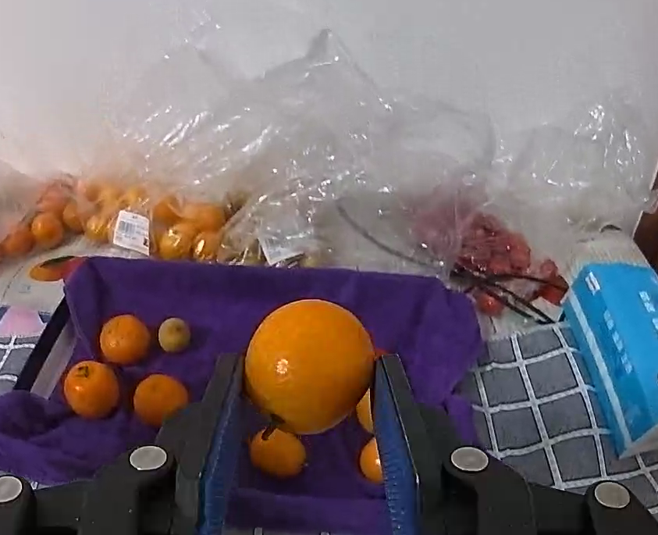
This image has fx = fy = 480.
Depth reading at the point at (x=414, y=308)? (Unit: inches) No need to be exact. Tell me briefly. Roughly 15 inches from the viewpoint.
From the camera's viewpoint, is the glossy orange @ (x=310, y=365) closer in than the point at (x=314, y=506)? Yes.
the depth at the point at (x=316, y=354)? (Unit: inches) No need to be exact. Tell me briefly. Estimated at 4 inches.
hey which is further back, the point at (x=56, y=402) or the point at (x=26, y=23)
Tell me briefly. The point at (x=26, y=23) is deeper.
